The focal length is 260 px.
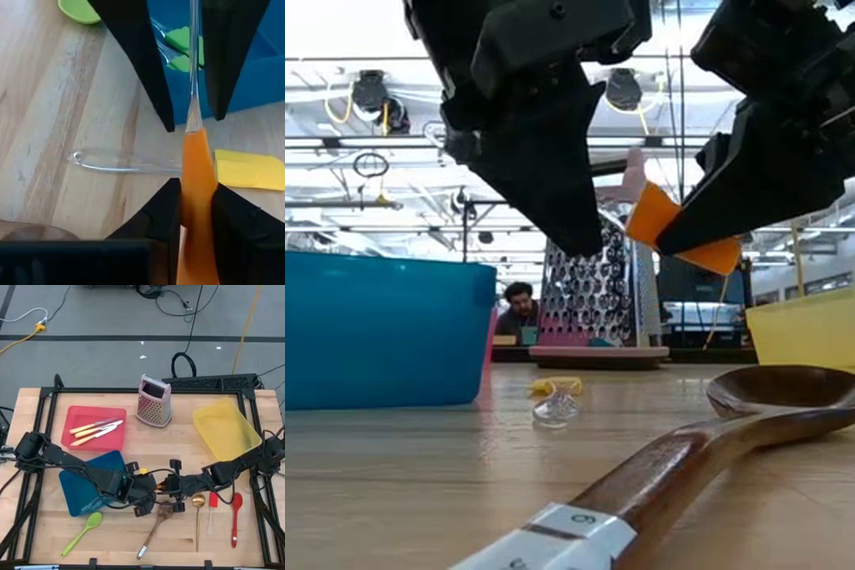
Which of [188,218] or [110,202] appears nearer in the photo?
[188,218]

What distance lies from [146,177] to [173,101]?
61 mm

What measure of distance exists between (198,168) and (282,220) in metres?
0.132

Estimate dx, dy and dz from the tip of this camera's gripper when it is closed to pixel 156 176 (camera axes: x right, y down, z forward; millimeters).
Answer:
(-10, 6, 90)

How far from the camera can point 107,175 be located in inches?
7.73

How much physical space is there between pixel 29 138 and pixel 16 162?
23 millimetres

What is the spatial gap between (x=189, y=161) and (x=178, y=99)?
0.351 ft

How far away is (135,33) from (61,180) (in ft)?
0.424

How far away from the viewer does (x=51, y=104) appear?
0.762ft

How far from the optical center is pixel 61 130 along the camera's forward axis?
217mm

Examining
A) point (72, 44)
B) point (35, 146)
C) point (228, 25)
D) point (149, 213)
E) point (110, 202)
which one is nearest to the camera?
point (149, 213)

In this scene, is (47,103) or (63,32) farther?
(63,32)

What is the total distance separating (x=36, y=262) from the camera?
38 millimetres

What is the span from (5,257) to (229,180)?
0.176m

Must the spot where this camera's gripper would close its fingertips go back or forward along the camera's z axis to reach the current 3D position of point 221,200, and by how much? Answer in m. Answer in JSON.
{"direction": "back", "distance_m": 0.027}

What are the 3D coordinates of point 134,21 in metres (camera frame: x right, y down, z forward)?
(-0.003, -0.045, 0.096)

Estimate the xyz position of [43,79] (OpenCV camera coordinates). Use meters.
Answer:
(-0.091, -0.058, 0.248)

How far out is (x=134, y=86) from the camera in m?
0.248

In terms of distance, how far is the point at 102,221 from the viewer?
0.177m

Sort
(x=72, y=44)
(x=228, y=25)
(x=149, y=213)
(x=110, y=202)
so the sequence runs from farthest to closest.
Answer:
(x=72, y=44)
(x=110, y=202)
(x=228, y=25)
(x=149, y=213)

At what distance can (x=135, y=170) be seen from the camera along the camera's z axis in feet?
0.652

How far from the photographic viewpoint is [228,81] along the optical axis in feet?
0.378

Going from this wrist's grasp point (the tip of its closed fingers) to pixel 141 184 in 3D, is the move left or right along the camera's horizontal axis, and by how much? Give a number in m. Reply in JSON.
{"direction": "left", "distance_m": 0.021}

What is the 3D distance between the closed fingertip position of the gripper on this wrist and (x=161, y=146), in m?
0.106

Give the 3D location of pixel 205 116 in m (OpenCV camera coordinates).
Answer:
(0.055, -0.023, 0.222)

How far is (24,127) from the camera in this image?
0.217 meters

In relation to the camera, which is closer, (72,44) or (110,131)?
(110,131)
